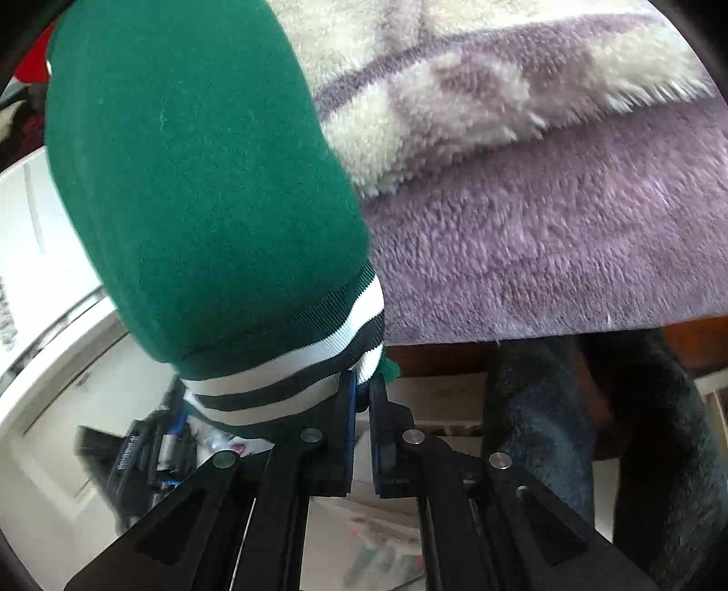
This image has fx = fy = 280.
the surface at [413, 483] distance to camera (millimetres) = 65
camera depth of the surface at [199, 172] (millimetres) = 72
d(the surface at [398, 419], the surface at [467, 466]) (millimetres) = 31
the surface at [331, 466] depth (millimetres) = 71
